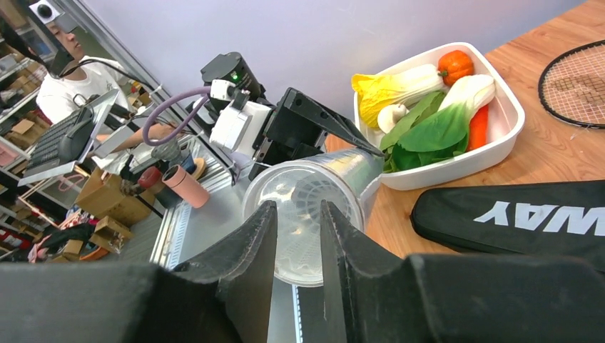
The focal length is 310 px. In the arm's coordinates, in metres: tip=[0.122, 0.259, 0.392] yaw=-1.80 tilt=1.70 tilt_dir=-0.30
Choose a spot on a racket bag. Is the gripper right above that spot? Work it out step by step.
Racket bag: pixel (541, 219)
Where the gripper would land: (311, 235)
Error right in the image ≈ 0.199 m
Error up in the image ≈ 0.175 m
Image right, in the arm's axes = (cos(yaw), sin(yaw)) = (cos(-1.80), sin(-1.80)) = (-0.227, -0.974)
Image up, in the arm's axes = (-sin(yaw), cos(yaw)) = (0.974, -0.227)
Move = error right * image right + error up * image up = 0.199 * (-0.227, -0.974) + 0.175 * (0.974, -0.227) = (0.125, -0.234) m
Goal = tip + move = (0.122, 0.259) + (0.125, -0.234) = (0.247, 0.025) m
Length of the move = sqrt(0.125^2 + (-0.234)^2) = 0.265 m
Lined up (within 0.02 m)? 0.265 >= 0.02, so no
